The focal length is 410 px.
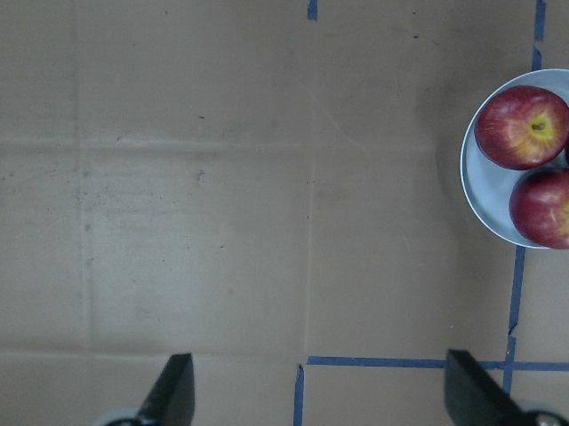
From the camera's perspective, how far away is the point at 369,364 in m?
0.47

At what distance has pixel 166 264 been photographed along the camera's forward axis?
1.501 feet

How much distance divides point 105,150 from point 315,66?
0.24 meters

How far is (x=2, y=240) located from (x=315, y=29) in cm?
41.3

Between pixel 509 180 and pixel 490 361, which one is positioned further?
pixel 490 361

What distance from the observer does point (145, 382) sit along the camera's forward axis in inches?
18.67

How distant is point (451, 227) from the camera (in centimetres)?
45.0

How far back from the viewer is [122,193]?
449 millimetres

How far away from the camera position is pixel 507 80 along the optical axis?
17.01 inches

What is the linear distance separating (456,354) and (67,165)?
17.29 inches

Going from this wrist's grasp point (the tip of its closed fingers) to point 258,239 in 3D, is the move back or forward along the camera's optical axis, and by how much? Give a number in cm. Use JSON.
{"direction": "forward", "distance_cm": 29.4}

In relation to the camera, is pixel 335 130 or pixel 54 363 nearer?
pixel 335 130

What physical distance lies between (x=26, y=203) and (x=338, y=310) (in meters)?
0.36

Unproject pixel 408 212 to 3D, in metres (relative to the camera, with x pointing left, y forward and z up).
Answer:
(-0.130, 0.449, -0.003)

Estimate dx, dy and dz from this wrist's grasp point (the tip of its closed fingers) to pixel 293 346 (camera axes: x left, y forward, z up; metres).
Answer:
(0.006, 0.308, -0.095)

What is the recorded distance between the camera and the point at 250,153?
0.44 metres

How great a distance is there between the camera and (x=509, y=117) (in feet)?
1.22

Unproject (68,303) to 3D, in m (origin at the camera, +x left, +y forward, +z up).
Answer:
(0.250, 0.464, -0.106)

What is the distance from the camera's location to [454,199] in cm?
44.7

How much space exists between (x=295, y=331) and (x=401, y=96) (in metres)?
0.28

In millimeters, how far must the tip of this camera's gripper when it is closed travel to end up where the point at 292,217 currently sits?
296

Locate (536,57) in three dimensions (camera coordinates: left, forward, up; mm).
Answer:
(-259, 429, 161)

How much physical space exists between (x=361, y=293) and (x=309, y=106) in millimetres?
214

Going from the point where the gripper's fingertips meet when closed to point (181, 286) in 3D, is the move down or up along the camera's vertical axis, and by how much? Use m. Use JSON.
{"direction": "down", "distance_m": 0.025}
